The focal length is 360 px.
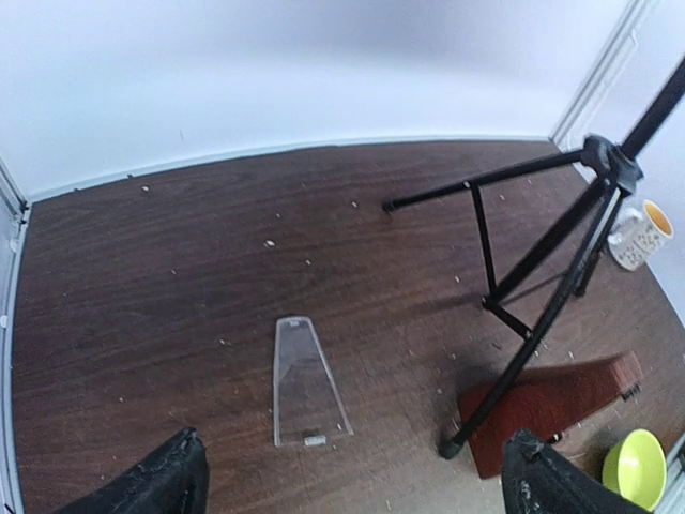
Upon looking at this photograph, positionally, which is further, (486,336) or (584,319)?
(584,319)

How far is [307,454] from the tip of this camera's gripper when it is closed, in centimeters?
26.7

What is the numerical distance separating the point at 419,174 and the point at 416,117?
0.425 feet

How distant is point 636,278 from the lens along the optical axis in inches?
22.52

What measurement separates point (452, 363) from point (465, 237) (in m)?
0.204

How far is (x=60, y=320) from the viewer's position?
0.332 m

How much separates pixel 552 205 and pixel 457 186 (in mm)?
361

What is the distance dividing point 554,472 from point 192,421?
34.0 cm

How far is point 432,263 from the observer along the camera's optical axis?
48.3cm

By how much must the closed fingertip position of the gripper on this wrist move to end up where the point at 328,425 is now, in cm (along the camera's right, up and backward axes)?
(-2.5, -10.7, -24.9)

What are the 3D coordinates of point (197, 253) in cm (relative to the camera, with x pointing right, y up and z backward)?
(-19.1, 1.8, -42.2)

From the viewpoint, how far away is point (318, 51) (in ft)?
1.490

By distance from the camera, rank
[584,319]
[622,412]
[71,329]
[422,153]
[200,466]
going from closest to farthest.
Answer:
[200,466] → [71,329] → [622,412] → [584,319] → [422,153]

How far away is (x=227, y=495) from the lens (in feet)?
0.928

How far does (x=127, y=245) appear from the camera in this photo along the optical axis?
0.406 metres

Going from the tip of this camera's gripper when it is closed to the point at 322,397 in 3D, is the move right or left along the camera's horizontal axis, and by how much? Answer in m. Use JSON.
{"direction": "left", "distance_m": 0.031}

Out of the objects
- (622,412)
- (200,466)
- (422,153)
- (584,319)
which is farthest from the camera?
(422,153)

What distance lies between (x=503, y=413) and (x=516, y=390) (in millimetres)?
31

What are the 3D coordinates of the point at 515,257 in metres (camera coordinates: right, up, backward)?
(0.256, 0.016, -0.524)

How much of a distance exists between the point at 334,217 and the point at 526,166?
265mm

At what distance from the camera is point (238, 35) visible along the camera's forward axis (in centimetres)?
39.1

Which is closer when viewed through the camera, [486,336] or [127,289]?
[127,289]

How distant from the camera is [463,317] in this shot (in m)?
0.446

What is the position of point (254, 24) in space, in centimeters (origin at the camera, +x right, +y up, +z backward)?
(-12.6, 31.7, -38.5)

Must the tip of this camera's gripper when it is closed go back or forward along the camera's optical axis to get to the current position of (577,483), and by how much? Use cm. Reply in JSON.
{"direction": "back", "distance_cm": 3.4}

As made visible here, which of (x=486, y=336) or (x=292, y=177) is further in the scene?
(x=292, y=177)

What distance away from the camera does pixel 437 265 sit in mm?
484
